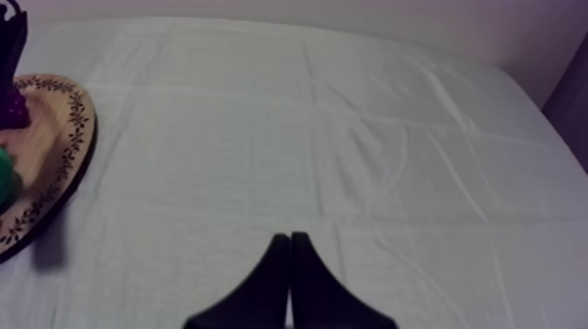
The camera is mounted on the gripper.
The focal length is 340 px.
### Camera distance of the spot at pixel [439, 240], in cm? Number only.
34

### Camera distance of the spot at pixel [166, 167], in cm? Number only.
32

### Camera distance of the spot at pixel [255, 205], in cm? Number only.
32

### Camera distance of the spot at pixel [35, 178], in cm? Number only.
26

### Camera distance of the spot at pixel [179, 134], in cm? Number only.
35

